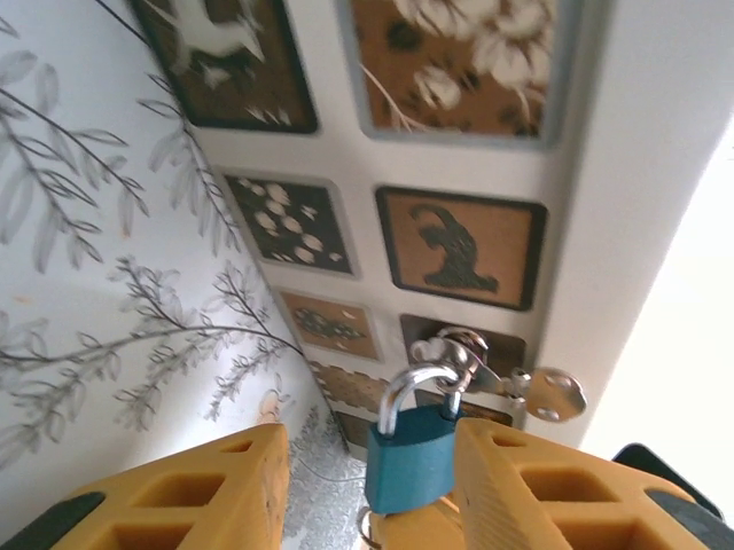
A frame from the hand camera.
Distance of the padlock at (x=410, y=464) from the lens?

The padlock at (x=410, y=464) appears at a camera distance of 4.4 inches.

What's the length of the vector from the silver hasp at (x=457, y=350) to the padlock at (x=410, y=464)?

Measured in 3D, the distance from the silver hasp at (x=457, y=350) to the padlock at (x=410, y=464) is 1.3 inches.

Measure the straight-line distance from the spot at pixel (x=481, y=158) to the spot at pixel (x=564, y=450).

The 3D distance between the spot at pixel (x=481, y=158) and the spot at pixel (x=564, y=450) comes to 2.0 inches.

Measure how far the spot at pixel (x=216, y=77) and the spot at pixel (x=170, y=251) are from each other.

The segment joining the spot at pixel (x=216, y=77) and the spot at pixel (x=170, y=251) has a length of 1.3 inches.

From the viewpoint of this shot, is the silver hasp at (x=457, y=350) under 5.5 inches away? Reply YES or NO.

YES

